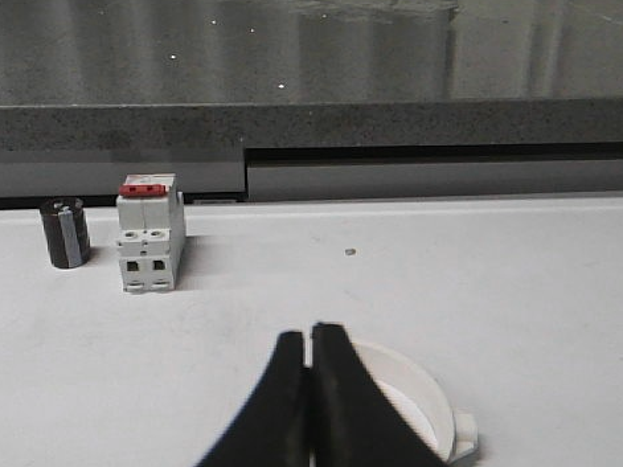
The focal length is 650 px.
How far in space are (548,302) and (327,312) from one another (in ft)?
0.498

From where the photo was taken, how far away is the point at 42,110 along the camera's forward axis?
1.733 ft

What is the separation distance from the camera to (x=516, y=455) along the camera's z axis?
339mm

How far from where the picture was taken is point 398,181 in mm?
595

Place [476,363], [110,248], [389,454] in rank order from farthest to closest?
[110,248], [476,363], [389,454]

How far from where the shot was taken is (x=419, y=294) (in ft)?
1.514

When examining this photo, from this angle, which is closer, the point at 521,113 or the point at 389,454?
the point at 389,454

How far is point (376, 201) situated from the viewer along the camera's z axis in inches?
23.24

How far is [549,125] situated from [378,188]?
156 millimetres

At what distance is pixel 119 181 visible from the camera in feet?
1.892

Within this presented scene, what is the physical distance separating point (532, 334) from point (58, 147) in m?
0.398

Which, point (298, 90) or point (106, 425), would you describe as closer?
point (106, 425)

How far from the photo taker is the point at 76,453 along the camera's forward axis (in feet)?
1.120

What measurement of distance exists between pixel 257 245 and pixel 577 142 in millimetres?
290

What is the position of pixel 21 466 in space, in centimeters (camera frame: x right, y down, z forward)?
(-14.5, 11.6, 33.4)

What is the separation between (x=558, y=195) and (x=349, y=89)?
0.214 metres

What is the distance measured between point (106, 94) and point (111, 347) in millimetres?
244

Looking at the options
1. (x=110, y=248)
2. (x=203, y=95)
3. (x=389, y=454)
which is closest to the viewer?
(x=389, y=454)

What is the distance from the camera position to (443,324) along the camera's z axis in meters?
0.431

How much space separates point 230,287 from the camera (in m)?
0.471

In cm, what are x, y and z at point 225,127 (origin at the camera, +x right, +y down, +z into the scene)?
(-7.2, -8.9, 54.2)

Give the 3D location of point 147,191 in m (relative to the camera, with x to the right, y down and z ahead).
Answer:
(-0.113, -0.029, 0.445)

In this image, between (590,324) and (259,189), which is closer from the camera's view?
(590,324)
